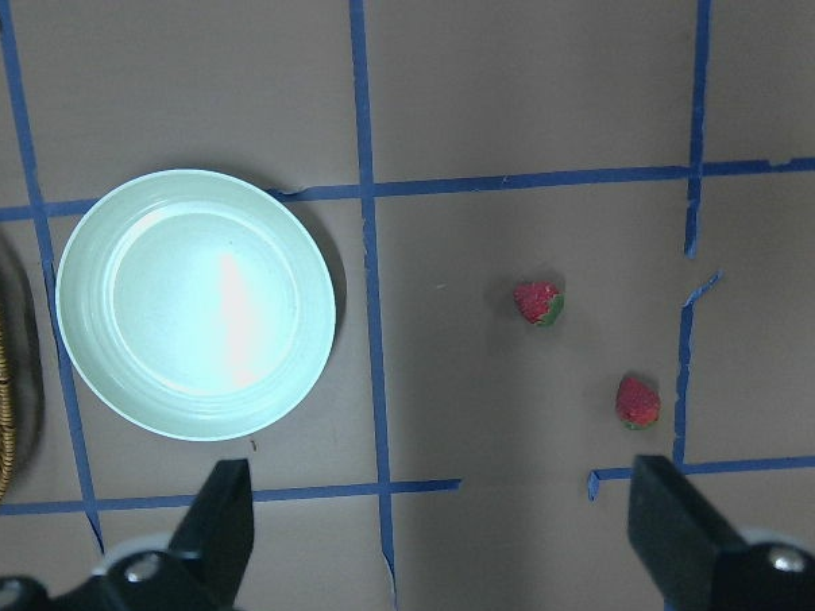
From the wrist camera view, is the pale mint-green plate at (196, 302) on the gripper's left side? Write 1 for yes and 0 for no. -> 1
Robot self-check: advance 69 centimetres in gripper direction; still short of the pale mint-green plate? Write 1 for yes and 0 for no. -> 0
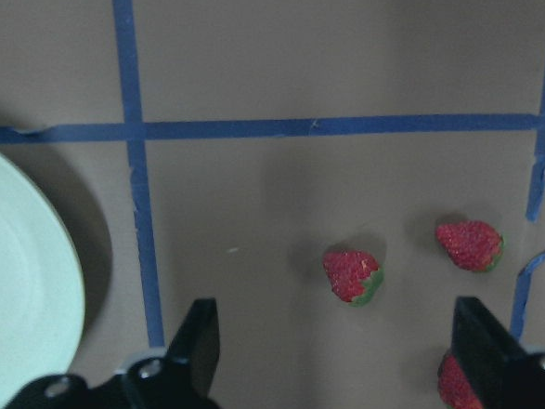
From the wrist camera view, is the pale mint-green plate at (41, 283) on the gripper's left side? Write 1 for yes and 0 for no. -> 1
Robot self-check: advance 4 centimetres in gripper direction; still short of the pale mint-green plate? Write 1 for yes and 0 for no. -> 1
